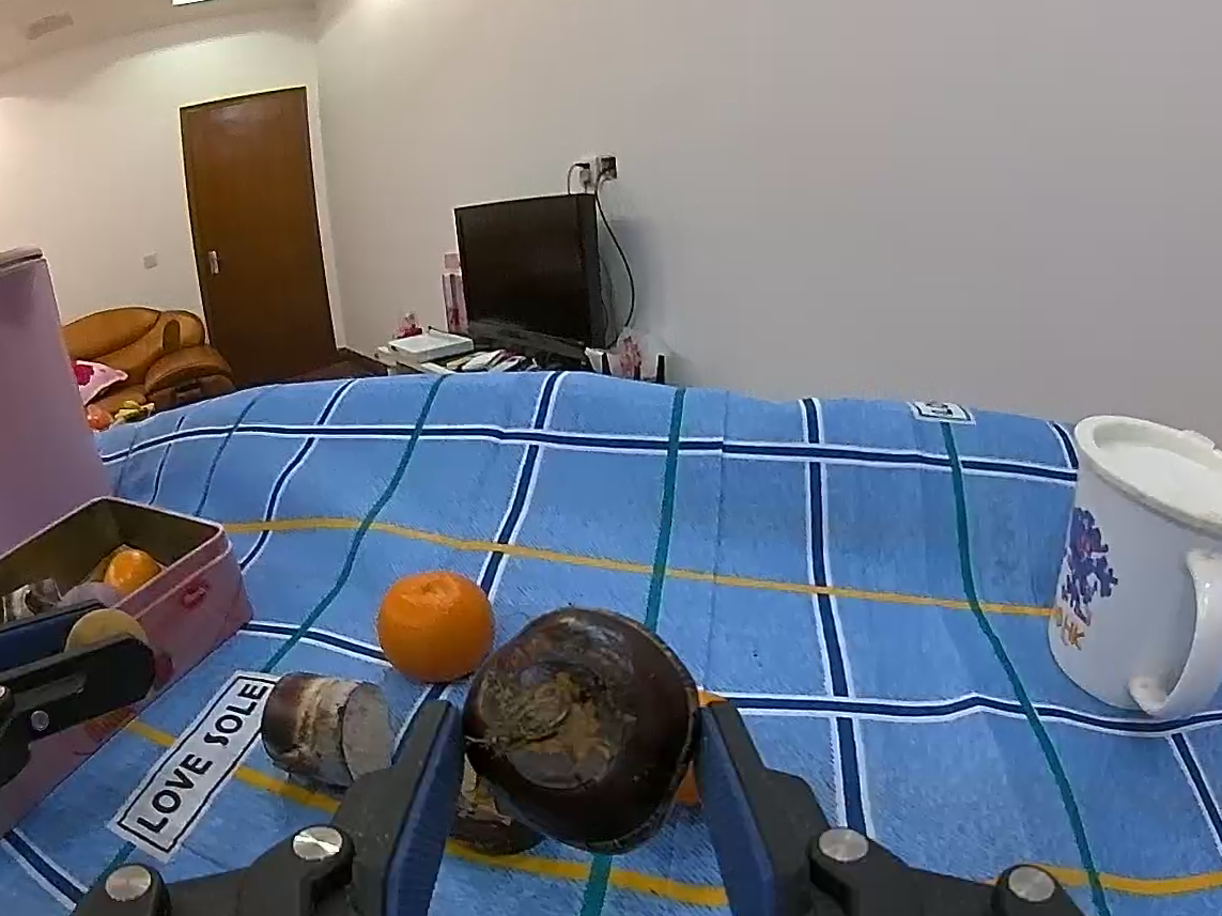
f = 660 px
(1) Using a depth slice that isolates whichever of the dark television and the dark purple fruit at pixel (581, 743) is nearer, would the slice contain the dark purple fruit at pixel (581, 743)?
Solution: yes
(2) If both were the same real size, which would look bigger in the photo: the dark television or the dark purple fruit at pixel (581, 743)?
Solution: the dark purple fruit
